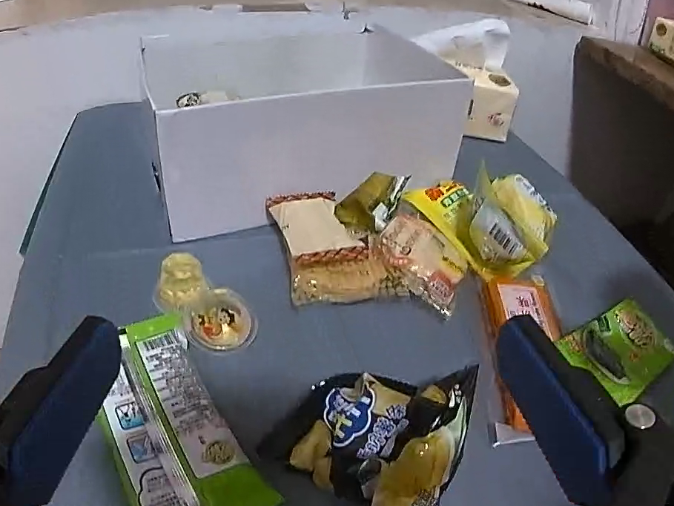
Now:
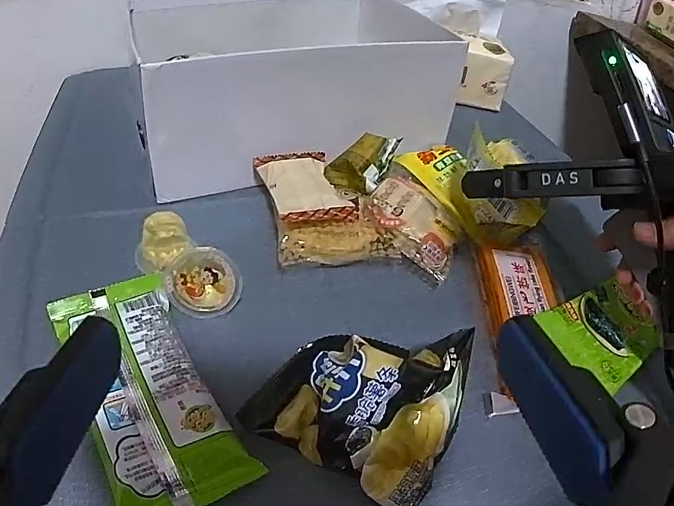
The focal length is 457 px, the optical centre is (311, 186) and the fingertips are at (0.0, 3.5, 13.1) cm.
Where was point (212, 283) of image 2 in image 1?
[228, 323]
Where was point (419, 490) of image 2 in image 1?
out of view
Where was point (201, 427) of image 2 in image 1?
[220, 460]
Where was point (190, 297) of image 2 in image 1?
[207, 336]
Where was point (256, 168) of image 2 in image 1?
[269, 208]
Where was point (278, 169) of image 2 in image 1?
[290, 210]
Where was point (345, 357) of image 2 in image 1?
[356, 394]
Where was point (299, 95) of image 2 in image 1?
[309, 138]
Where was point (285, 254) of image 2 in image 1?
[297, 293]
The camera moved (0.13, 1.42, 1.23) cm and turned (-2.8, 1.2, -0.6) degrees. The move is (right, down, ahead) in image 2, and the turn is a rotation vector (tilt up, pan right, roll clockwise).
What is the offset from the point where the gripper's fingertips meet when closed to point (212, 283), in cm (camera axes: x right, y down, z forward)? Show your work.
Same point in image 1: (228, 323)
Lens distortion: too large to triangulate
Depth by eye ≈ 27.0 cm
Right of the camera ≈ -6.1 cm
Down from the camera ≈ 5.9 cm
Offset = (right, down, depth) - fingertips = (-6.1, 5.9, 27.0) - (0.0, 3.5, 13.1) = (-6.1, 2.4, 13.9) cm
If I closed now, would that point be between the fingertips? no
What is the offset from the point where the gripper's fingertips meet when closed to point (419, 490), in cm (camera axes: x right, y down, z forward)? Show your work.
Same point in image 1: out of view, so can't triangulate
Depth by eye ≈ 18.0 cm
Right of the camera ≈ 5.2 cm
Down from the camera ≈ 14.6 cm
Offset = (right, down, depth) - fingertips = (5.2, 14.6, 18.0) - (0.0, 3.5, 13.1) = (5.2, 11.1, 4.9) cm
If I closed now, would that point be between the fingertips? no
